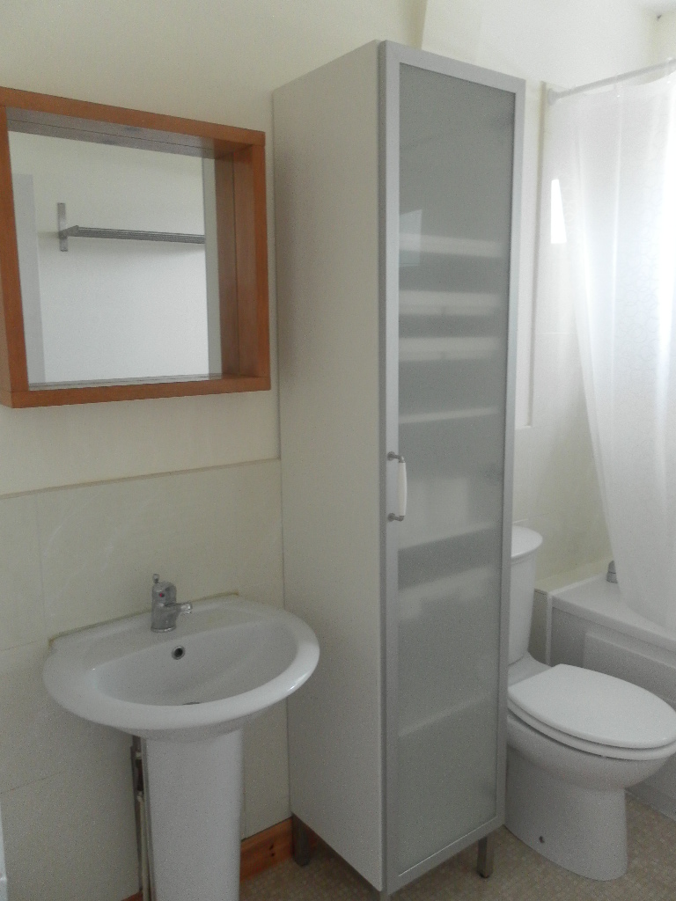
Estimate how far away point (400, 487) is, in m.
1.464
